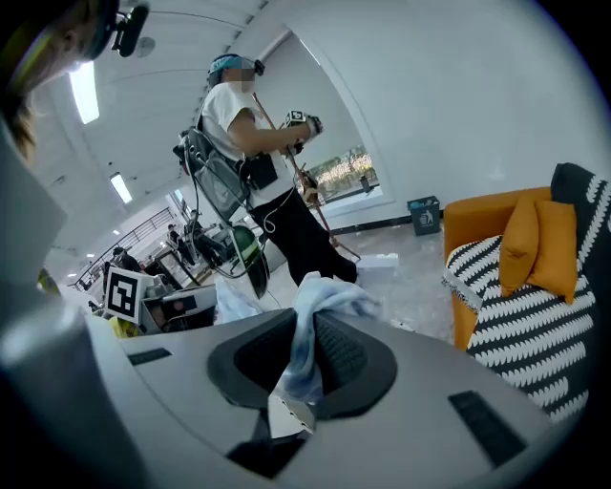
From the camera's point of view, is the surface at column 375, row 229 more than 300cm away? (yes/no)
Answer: no
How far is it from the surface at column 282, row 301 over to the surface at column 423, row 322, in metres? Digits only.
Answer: 1.135
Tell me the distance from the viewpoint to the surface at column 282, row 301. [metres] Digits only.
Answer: 1.309
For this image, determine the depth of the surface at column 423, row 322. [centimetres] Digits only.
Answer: 57.7
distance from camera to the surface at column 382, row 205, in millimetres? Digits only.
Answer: 1389
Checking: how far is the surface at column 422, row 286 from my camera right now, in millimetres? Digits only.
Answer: 744
